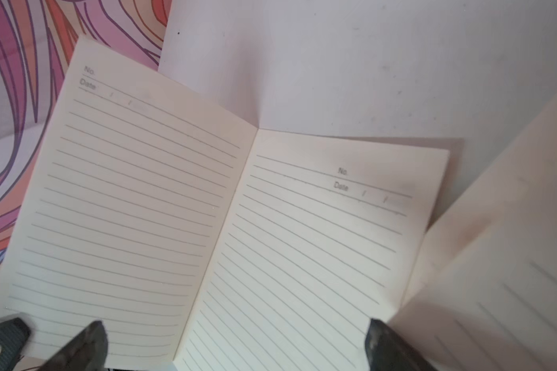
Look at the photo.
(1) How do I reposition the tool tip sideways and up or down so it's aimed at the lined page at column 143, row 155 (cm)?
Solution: left by 7.4 and up by 1.7
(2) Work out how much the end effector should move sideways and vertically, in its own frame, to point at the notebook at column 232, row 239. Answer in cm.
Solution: left by 0.8 and down by 5.8
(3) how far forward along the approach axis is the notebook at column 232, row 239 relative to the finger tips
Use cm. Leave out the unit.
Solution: 12.7
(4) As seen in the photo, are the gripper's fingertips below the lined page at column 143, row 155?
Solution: yes
